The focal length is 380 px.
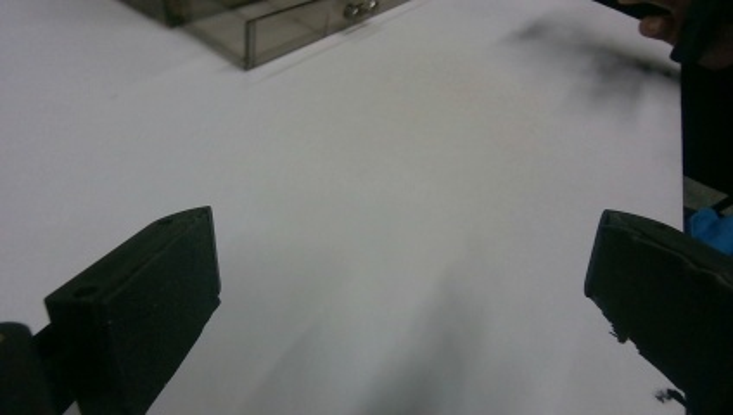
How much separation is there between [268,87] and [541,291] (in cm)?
18.2

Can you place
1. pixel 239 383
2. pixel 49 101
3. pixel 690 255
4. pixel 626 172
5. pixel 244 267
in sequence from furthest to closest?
pixel 626 172 > pixel 49 101 > pixel 244 267 > pixel 239 383 > pixel 690 255

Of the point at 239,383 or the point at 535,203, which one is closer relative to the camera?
the point at 239,383

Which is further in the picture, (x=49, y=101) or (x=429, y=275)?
(x=49, y=101)

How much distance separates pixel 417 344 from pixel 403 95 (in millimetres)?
167

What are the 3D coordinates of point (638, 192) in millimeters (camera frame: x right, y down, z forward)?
(169, -9, 229)

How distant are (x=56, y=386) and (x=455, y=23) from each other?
381mm

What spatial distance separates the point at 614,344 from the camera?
6.01 inches

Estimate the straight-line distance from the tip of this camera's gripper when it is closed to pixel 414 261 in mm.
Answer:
51

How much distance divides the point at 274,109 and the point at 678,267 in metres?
0.19

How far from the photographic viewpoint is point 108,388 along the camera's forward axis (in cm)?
5.8

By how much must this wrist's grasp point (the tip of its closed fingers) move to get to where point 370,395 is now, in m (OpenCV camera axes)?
(-0.009, 0.054, 0.008)

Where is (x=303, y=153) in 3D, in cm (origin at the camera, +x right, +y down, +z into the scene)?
(-3.1, -2.7, 19.0)

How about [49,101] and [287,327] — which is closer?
[287,327]

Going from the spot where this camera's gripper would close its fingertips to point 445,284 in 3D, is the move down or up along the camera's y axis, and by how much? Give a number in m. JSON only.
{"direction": "down", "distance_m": 0.025}

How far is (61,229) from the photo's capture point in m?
0.14

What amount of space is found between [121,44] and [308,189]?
0.16m

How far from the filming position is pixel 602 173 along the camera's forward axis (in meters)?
0.23

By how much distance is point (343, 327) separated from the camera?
0.439 ft

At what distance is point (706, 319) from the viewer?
0.06m

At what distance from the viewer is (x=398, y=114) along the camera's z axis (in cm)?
23.1

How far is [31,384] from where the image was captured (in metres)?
0.05

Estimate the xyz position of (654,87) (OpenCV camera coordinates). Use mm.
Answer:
(272, -112, 348)

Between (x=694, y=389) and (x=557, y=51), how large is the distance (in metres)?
0.37

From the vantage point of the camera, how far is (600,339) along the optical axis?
0.501 feet

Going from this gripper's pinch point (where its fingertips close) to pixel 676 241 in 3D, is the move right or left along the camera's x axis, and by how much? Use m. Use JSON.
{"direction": "right", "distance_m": 0.048}

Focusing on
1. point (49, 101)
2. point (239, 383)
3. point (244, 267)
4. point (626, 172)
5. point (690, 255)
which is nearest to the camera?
point (690, 255)
